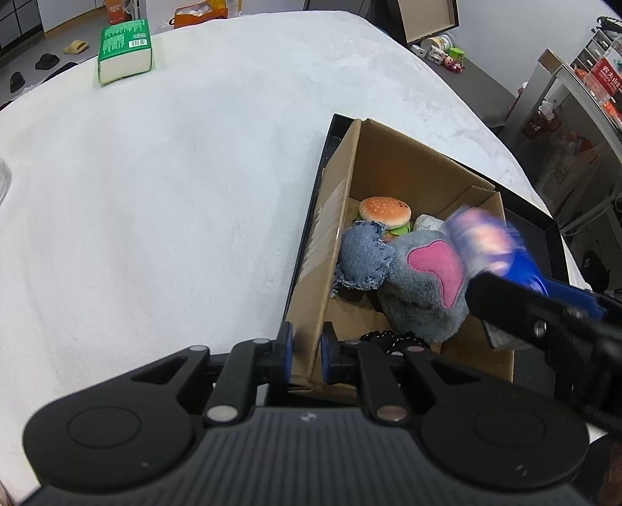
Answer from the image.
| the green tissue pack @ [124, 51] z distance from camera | 27.6 cm |
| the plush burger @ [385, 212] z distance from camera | 22.5 cm |
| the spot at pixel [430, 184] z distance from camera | 23.0 cm |
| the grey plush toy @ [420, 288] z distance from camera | 18.1 cm |
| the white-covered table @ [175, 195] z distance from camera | 25.1 cm |
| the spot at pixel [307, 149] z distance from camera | 29.9 cm |
